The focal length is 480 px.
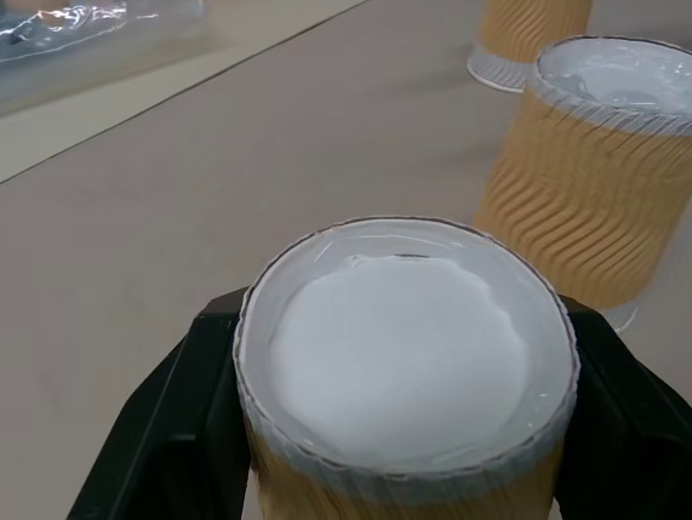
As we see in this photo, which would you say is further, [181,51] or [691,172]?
[181,51]

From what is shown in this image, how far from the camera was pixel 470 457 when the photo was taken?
5.8 cm

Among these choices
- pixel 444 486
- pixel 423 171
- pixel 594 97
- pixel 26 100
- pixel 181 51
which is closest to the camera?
pixel 444 486

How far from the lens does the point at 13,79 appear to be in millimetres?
284

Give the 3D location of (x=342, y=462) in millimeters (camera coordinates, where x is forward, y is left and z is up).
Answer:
(58, 0, -25)

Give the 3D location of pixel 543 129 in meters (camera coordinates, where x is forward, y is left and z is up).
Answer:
(0.134, -0.055, 0.036)

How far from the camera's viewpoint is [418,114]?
274 mm

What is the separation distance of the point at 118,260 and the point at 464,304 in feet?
0.54

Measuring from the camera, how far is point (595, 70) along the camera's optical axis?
138 mm

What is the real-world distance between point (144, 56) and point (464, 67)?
214 millimetres

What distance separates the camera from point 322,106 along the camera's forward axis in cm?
28.2

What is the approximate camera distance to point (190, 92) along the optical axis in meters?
0.29

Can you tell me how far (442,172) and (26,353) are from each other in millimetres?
188

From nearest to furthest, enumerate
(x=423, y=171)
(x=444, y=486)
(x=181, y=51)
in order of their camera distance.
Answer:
(x=444, y=486)
(x=423, y=171)
(x=181, y=51)

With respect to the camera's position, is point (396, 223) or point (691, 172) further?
point (691, 172)

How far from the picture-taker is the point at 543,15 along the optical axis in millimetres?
263

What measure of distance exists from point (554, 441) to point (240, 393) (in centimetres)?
4.3

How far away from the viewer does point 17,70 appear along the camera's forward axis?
287 mm

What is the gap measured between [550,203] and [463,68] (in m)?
0.21

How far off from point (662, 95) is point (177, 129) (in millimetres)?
227

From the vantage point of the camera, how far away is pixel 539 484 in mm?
64

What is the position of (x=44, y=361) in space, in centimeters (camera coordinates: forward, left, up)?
(16.0, 10.3, -3.5)
